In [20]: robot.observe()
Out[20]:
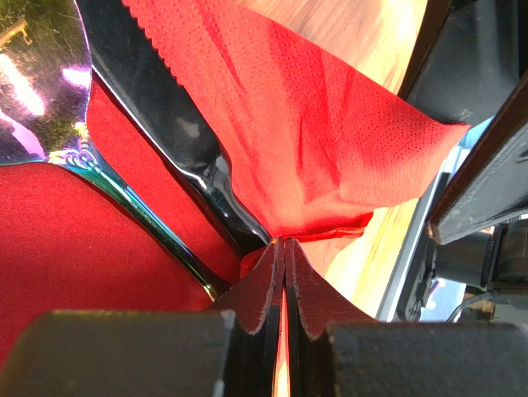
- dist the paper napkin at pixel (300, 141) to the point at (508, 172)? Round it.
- ~3 in
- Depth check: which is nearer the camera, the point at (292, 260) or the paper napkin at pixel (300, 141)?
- I'd say the point at (292, 260).
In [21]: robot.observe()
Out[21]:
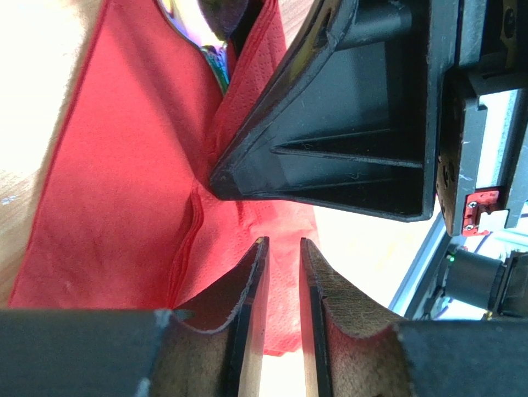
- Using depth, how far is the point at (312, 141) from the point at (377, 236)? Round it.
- The distance is about 8 in.
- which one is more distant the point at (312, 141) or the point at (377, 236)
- the point at (377, 236)
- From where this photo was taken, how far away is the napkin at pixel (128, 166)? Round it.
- Estimated at 5 in.
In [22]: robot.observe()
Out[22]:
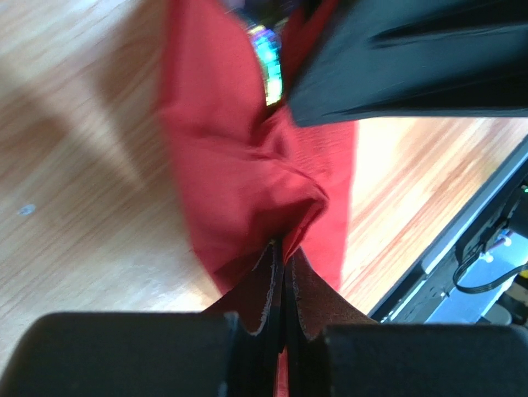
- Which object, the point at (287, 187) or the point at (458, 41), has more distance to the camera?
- The point at (287, 187), I'd say.
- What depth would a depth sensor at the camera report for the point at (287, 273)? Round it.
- 4 in from the camera.
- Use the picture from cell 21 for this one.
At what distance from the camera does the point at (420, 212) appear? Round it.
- The depth is 4 in.
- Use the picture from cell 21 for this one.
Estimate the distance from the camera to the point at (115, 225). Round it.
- Depth: 5 in.
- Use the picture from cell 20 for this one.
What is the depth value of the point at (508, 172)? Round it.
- It's about 4 in away.
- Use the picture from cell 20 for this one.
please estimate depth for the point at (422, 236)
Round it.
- Depth: 15 in.
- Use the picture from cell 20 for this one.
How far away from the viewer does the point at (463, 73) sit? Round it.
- 6 in from the camera.
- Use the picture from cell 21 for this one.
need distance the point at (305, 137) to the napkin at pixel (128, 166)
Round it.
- Somewhere around 2 in.
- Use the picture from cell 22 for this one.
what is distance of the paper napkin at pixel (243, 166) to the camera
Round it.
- Estimated at 5 in.
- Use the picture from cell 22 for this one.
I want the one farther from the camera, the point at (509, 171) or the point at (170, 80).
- That would be the point at (509, 171).
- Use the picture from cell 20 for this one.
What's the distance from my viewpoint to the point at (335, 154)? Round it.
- Around 6 in.
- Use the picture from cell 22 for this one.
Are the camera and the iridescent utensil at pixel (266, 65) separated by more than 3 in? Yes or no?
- yes
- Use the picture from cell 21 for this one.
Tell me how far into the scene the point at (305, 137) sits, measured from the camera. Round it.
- Close to 5 in.
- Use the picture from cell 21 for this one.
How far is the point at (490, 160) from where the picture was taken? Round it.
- It's roughly 3 in from the lens.
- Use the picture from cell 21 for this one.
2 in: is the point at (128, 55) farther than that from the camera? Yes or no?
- yes
